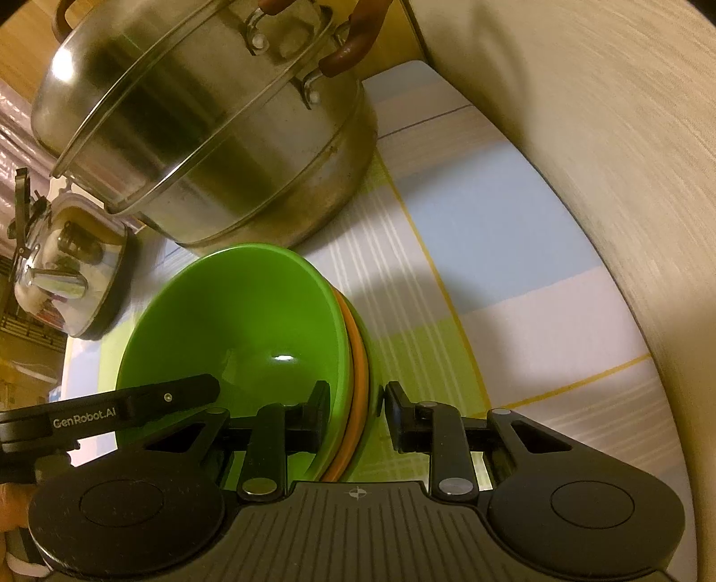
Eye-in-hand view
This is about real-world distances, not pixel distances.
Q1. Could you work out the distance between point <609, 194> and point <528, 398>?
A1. Estimated: 5.7 inches.

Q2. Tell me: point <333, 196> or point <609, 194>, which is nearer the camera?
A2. Point <609, 194> sits closer.

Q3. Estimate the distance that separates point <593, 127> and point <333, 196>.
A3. Close to 8.3 inches.

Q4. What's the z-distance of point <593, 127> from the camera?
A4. Its depth is about 5.6 inches.

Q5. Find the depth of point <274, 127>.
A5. Estimated at 7.8 inches.

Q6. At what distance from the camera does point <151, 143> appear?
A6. It's about 6.4 inches away.

